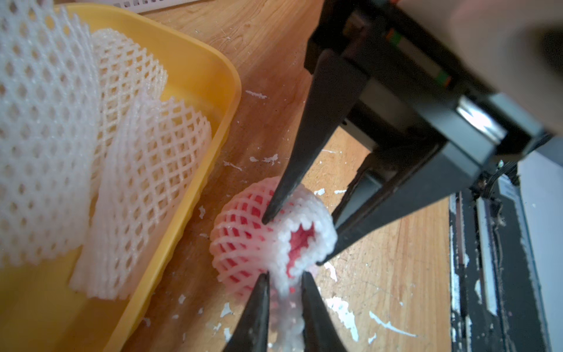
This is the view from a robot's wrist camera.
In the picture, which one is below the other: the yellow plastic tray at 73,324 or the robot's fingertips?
the yellow plastic tray at 73,324
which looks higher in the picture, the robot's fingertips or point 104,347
the robot's fingertips
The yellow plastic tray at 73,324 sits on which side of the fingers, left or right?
left
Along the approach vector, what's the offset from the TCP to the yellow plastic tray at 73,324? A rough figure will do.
1 centimetre
